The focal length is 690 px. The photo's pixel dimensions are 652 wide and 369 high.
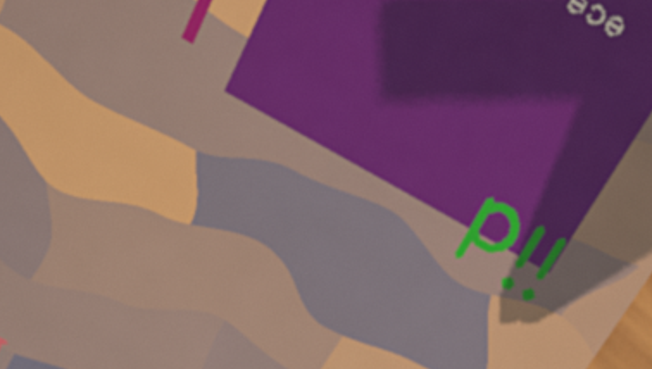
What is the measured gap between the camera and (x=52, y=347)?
0.165 meters

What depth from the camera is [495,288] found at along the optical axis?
5.68 inches

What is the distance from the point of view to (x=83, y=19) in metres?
0.152

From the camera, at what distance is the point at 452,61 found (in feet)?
0.457

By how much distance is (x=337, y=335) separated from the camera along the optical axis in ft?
0.501

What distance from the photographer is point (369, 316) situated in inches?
5.93
